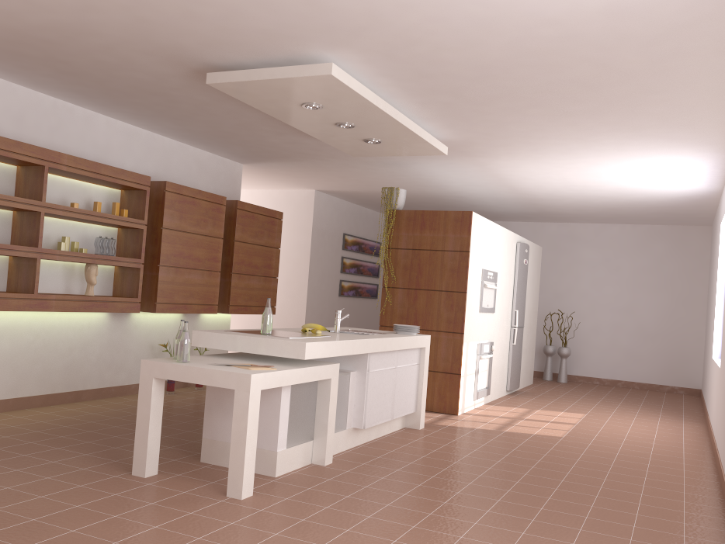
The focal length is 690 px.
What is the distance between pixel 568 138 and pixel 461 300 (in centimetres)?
190

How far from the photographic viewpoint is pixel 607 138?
217 inches

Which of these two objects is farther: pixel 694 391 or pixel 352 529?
pixel 694 391

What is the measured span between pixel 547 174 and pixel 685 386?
191 inches

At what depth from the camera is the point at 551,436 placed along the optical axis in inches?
233

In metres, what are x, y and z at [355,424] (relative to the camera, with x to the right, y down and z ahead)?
(-0.05, 1.09, 4.90)

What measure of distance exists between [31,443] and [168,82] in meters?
2.59

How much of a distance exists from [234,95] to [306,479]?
2511 mm

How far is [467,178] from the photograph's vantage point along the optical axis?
7.71 meters

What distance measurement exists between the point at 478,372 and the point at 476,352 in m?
0.22

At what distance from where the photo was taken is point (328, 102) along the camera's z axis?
4609 mm

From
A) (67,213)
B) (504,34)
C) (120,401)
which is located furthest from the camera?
(120,401)

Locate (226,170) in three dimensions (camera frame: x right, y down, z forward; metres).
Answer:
(-1.51, -1.12, 7.66)

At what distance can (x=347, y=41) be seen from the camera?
3.85 meters

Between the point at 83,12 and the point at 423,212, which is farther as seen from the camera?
the point at 423,212

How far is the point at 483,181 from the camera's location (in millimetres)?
7829

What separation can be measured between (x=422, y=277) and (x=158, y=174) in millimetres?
2769

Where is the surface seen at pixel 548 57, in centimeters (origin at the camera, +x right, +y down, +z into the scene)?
(104, -120, 385)

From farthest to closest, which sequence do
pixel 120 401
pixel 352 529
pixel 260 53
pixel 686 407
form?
1. pixel 686 407
2. pixel 120 401
3. pixel 260 53
4. pixel 352 529

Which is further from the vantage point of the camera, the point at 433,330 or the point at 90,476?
the point at 433,330

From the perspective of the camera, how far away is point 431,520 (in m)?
3.41

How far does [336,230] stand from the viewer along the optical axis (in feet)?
33.2

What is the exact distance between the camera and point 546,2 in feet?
10.4
